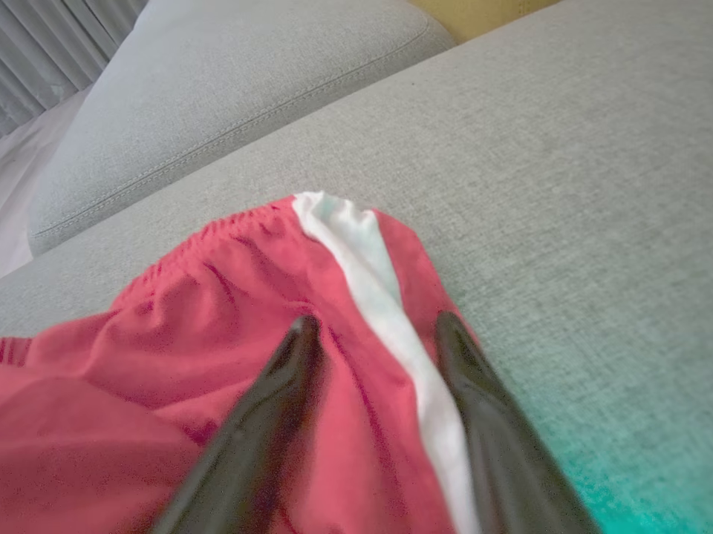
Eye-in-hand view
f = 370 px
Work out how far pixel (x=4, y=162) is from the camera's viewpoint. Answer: 90.4 inches
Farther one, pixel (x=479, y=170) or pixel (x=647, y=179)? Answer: Pixel (x=479, y=170)
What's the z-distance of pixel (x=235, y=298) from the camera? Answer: 4.5 inches
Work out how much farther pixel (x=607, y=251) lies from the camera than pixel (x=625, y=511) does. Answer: 1.5 inches
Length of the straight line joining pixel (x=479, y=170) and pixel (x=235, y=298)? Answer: 4.0 inches
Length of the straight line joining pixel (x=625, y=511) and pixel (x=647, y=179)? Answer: 3.9 inches
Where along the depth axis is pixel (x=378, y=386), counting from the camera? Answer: 3.4 inches
